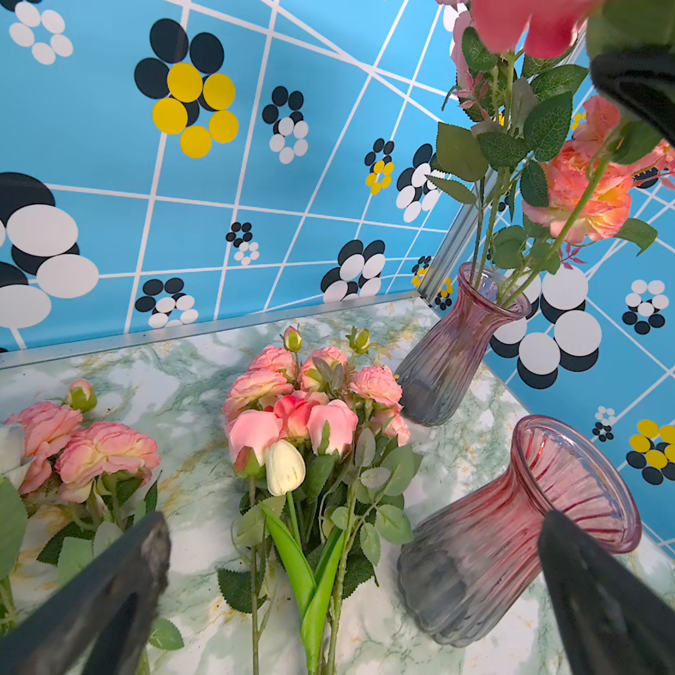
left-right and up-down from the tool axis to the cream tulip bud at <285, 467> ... left 6 centimetres; down 19 centimetres
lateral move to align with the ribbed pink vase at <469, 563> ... right 11 centimetres
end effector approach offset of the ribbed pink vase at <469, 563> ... 14 centimetres
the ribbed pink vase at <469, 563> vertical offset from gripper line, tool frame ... down 24 centimetres
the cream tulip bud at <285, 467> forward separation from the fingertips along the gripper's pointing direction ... 19 centimetres
